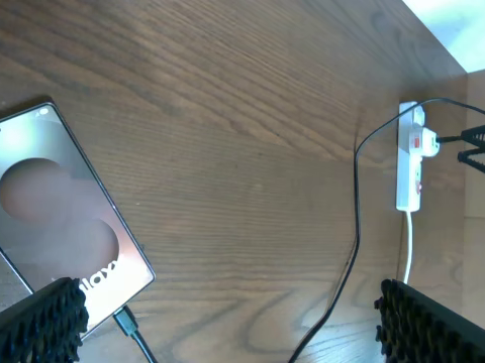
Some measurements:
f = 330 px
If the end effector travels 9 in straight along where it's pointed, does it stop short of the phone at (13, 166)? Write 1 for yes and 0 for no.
0

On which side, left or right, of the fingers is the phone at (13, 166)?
Going by the photo, left.

